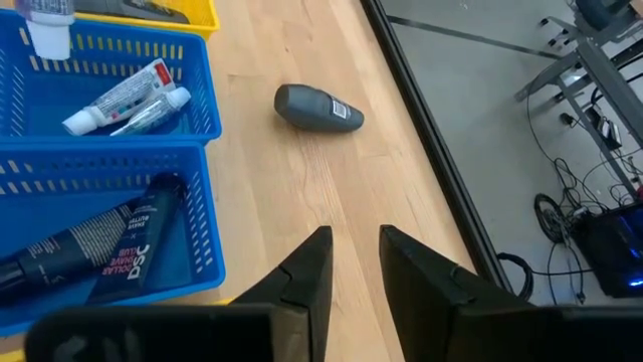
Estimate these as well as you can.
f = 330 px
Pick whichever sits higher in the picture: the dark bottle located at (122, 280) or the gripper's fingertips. The gripper's fingertips.
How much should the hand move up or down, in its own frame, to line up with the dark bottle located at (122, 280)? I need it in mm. Down by 76 mm.
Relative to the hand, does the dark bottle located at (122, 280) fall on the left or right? Left.
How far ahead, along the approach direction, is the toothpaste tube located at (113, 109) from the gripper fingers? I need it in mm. Approx. 179 mm.
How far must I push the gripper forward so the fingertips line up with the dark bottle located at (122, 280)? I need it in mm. Approx. 77 mm.
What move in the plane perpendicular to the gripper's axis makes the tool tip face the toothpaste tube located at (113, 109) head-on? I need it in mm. Left by 188 mm; up by 18 mm.
